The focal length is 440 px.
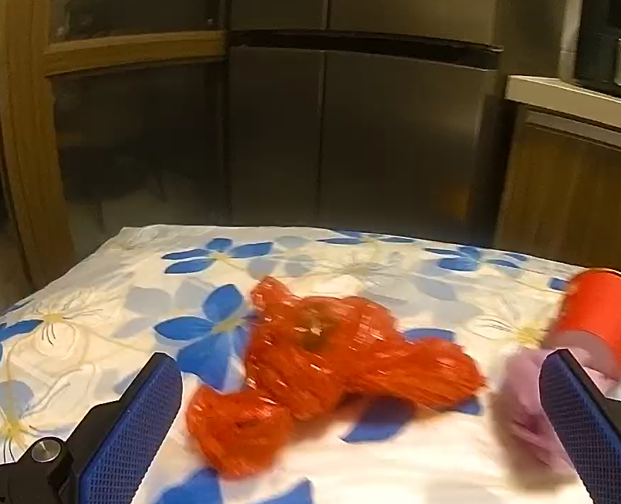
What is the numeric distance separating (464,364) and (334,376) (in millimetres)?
77

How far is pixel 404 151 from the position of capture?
2.692 ft

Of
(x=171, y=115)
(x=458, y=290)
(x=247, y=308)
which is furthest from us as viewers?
(x=171, y=115)

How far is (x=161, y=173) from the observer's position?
1.17m

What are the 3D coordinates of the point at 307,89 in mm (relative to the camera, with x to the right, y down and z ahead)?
(-12, -361, 924)

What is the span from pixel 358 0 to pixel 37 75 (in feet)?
2.29

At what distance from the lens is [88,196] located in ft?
3.32

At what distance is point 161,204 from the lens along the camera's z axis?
3.962 feet

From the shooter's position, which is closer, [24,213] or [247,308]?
[247,308]

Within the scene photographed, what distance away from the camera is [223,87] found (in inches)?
44.20

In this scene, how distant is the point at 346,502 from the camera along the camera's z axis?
6.77 inches

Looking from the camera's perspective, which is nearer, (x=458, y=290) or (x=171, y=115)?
(x=458, y=290)

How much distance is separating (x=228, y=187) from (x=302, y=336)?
3.527 feet

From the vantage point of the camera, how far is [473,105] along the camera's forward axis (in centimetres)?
69.7

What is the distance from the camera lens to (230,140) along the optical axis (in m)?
1.16

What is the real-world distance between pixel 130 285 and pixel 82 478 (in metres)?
0.29

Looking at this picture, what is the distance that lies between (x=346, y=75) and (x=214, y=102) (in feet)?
1.56

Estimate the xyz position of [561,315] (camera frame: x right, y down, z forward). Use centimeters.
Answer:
(15.5, 4.1, 23.7)

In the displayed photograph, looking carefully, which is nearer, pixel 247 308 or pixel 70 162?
pixel 247 308

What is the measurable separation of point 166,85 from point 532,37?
925 millimetres

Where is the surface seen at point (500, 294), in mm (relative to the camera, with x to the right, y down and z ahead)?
(156, 36, 335)

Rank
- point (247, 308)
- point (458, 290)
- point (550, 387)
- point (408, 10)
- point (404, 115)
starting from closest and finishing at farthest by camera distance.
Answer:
point (550, 387)
point (247, 308)
point (458, 290)
point (408, 10)
point (404, 115)

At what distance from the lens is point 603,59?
2.618 ft
